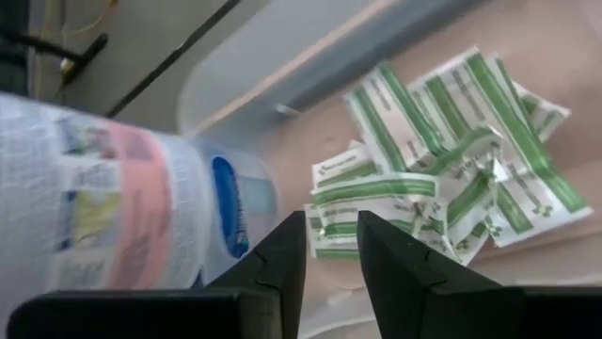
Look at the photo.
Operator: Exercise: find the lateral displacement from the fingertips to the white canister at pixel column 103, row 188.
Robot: Left 8.9 cm
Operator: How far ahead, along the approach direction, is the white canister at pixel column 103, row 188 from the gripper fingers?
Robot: Approximately 1.0 cm
